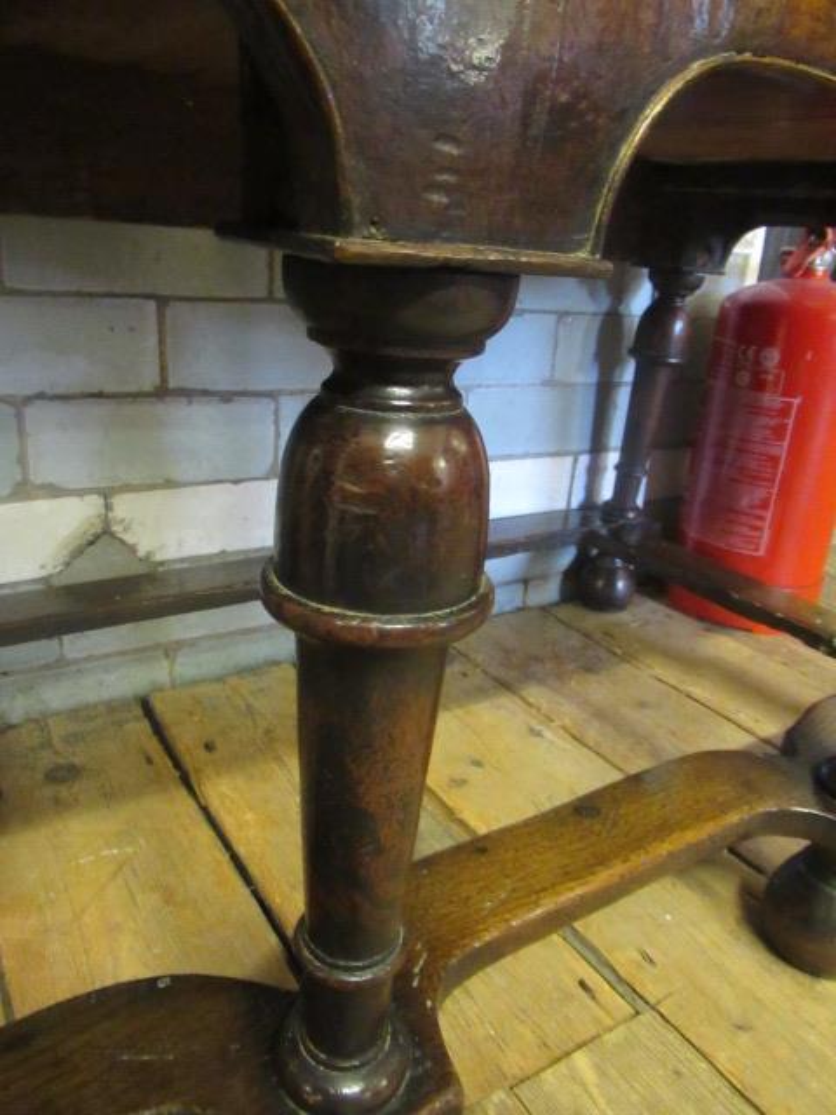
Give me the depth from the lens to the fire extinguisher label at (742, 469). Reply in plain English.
The z-distance from the camera to the fire extinguisher label at (742, 469) is 141.9 centimeters.
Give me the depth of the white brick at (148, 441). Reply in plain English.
The z-distance from the camera to the white brick at (148, 441) is 113.0 centimeters.
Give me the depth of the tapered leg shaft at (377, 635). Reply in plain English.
The z-distance from the camera to the tapered leg shaft at (377, 635) is 63.0 centimeters.
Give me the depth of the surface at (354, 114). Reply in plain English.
The z-distance from the camera to the surface at (354, 114) is 58.2 centimeters.
